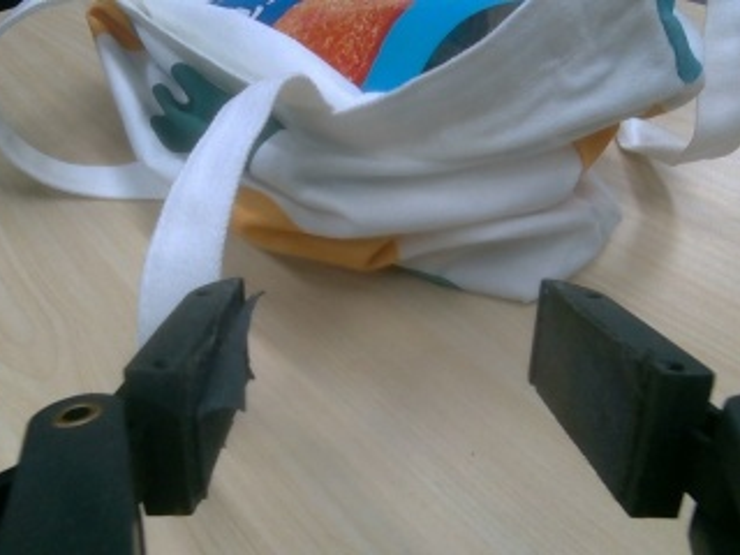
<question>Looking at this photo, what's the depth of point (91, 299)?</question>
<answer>About 224 millimeters from the camera.</answer>
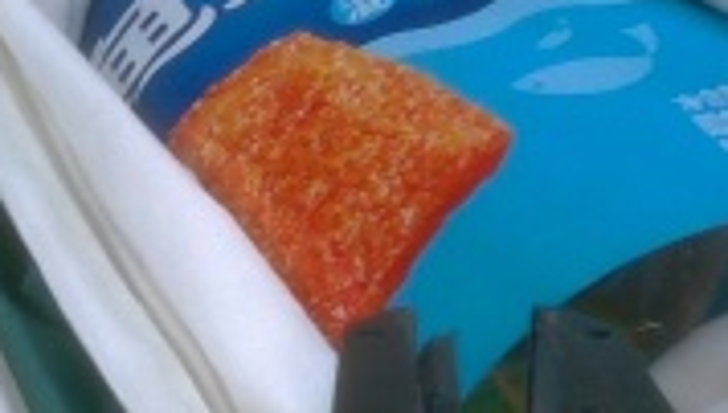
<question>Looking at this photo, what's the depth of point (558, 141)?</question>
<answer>About 169 millimeters from the camera.</answer>
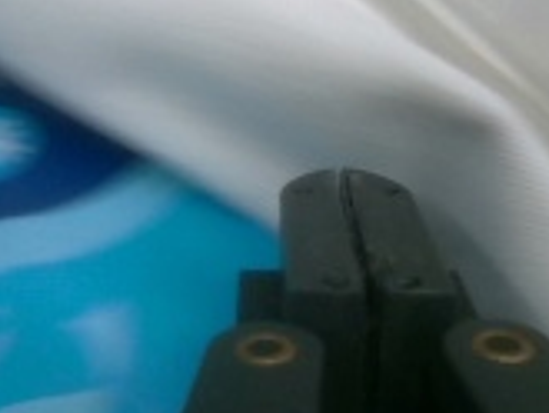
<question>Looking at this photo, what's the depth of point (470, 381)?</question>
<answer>About 64 millimeters from the camera.</answer>
